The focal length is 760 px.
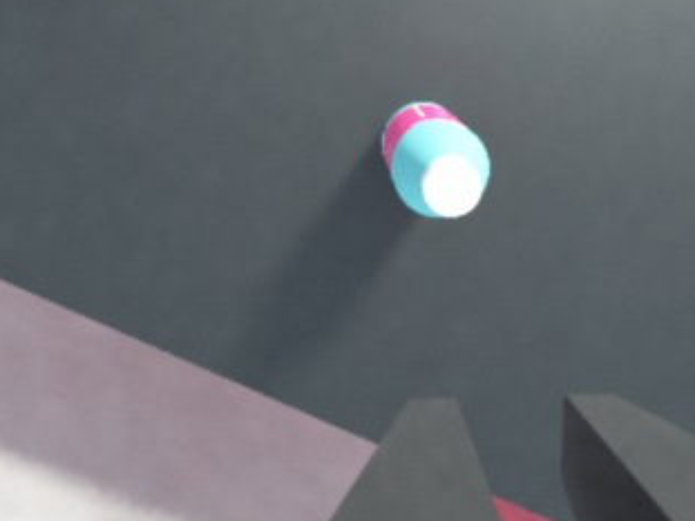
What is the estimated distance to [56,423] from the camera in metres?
0.91

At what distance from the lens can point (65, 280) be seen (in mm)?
570

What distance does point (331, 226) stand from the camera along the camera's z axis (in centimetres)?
56.0

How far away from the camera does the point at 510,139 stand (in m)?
0.54

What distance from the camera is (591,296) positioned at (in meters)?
0.58

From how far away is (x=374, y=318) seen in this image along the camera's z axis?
22.97 inches

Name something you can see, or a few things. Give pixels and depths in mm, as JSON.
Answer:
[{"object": "bottle", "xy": [434, 159], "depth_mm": 411}]

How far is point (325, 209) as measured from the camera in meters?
0.56
